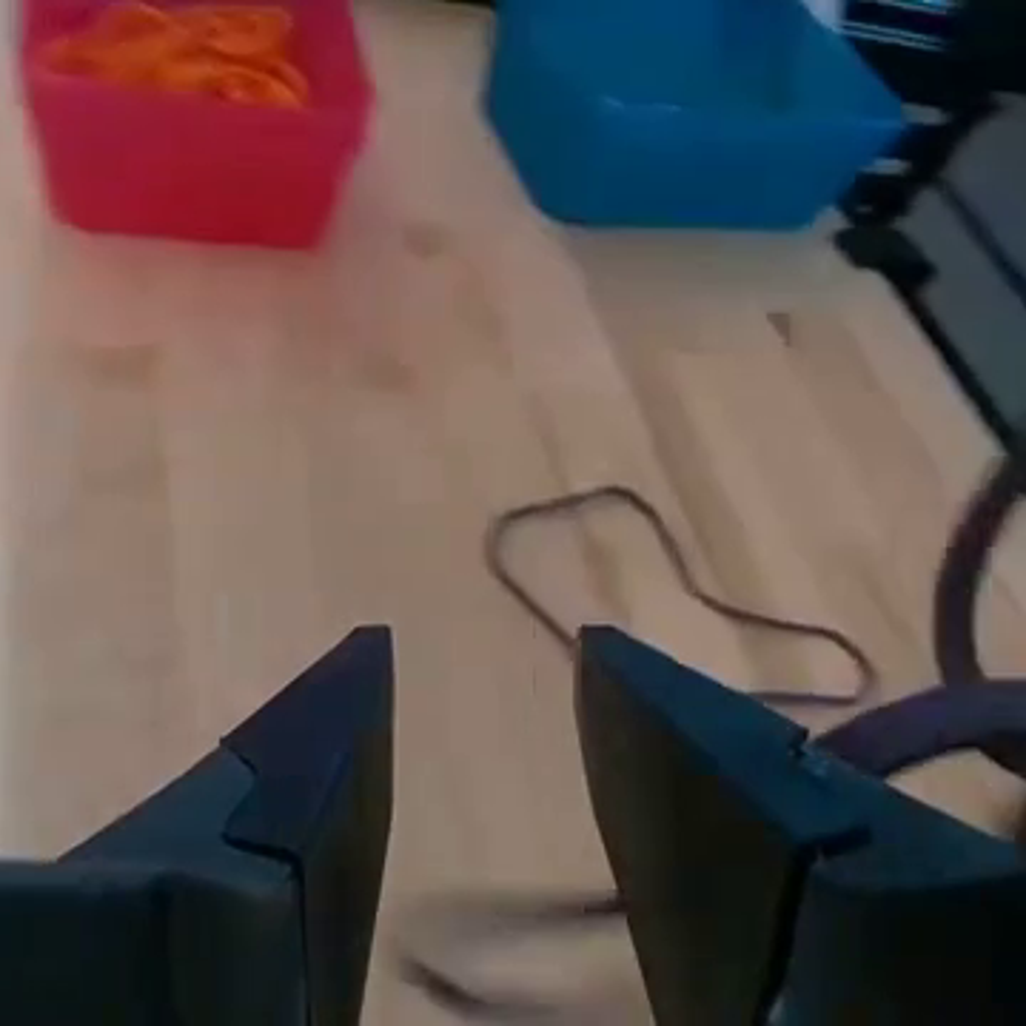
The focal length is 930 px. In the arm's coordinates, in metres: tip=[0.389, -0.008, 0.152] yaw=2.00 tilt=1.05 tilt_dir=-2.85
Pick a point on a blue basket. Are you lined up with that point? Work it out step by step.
Blue basket: pixel (688, 112)
Where the gripper would land if it went straight down: (305, 987)
Offset right in the picture ≈ 0.129 m
Offset up in the picture ≈ 0.333 m
Picture right, in the arm's axes = (cos(yaw), sin(yaw)) = (cos(2.00), sin(2.00)) = (-0.416, 0.909)
Picture up, in the arm's axes = (-sin(yaw), cos(yaw)) = (-0.909, -0.416)
Move = offset right × picture right + offset up × picture up = 0.129 × (-0.416, 0.909) + 0.333 × (-0.909, -0.416) = (-0.356, -0.021) m
New position = tip + move = (0.389, -0.008) + (-0.356, -0.021) = (0.033, -0.029) m
Length of the move = √((-0.356)² + (-0.021)²) = 0.357 m
Lined up (within 0.02 m)? 0.357 ≥ 0.02, so no
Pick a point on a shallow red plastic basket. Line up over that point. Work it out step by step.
Shallow red plastic basket: pixel (200, 169)
Where the gripper would land if it went straight down: (305, 987)
Offset right in the picture ≈ -0.066 m
Offset up in the picture ≈ 0.260 m
Picture right, in the arm's axes = (cos(yaw), sin(yaw)) = (cos(2.00), sin(2.00)) = (-0.416, 0.909)
Picture up, in the arm's axes = (-sin(yaw), cos(yaw)) = (-0.909, -0.416)
Move = offset right × picture right + offset up × picture up = -0.066 × (-0.416, 0.909) + 0.260 × (-0.909, -0.416) = (-0.209, -0.168) m
New position = tip + move = (0.389, -0.008) + (-0.209, -0.168) = (0.180, -0.176) m
Length of the move = √((-0.209)² + (-0.168)²) = 0.268 m
Already lined up (within 0.02 m)? 0.268 ≥ 0.02, so no
